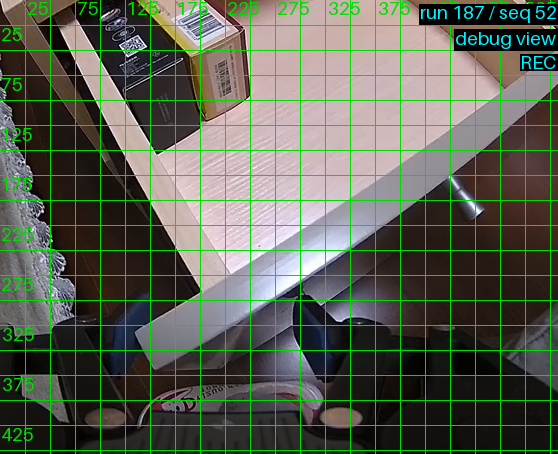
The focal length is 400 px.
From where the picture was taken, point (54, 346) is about 0.09 m away.
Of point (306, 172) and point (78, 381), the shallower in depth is point (78, 381).
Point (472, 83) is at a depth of 0.31 m.
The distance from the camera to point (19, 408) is 0.05 m.
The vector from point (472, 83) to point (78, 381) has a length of 0.36 m.
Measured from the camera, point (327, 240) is 0.14 m away.
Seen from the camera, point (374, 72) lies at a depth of 0.31 m.
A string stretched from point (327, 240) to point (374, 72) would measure 0.23 m.
